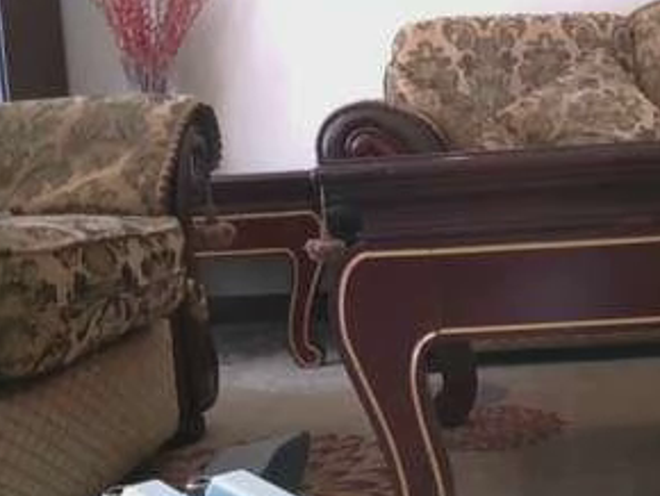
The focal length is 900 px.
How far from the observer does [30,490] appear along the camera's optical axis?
46.43 inches

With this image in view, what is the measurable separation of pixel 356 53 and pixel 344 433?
1.682 meters

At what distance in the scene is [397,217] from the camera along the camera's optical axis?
3.276 feet

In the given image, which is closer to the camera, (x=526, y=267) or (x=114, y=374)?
(x=526, y=267)

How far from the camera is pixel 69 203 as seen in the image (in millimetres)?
1627

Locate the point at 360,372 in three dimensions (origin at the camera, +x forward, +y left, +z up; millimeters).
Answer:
(1028, -37, -141)

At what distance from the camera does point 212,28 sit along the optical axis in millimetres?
3146

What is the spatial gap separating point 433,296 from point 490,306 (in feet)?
0.212

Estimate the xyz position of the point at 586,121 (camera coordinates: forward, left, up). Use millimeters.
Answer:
(2412, -707, 350)

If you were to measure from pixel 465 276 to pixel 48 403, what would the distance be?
0.585 m

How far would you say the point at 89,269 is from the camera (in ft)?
4.026

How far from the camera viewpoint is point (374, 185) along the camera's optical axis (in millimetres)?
978

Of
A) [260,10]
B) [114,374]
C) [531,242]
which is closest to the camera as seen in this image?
[531,242]

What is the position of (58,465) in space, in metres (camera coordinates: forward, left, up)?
(1.252, 0.352, -0.287)

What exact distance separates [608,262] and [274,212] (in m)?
1.419

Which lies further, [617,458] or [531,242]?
[617,458]

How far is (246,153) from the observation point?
10.405ft

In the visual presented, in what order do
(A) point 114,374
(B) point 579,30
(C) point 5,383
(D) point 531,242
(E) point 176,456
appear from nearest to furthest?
(D) point 531,242 → (C) point 5,383 → (A) point 114,374 → (E) point 176,456 → (B) point 579,30

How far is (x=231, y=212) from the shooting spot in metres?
2.321

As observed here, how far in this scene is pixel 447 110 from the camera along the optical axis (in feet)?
7.425

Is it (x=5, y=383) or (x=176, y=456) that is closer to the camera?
(x=5, y=383)

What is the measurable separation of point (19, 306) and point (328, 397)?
101.5 centimetres

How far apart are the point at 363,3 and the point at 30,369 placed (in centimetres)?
219.2
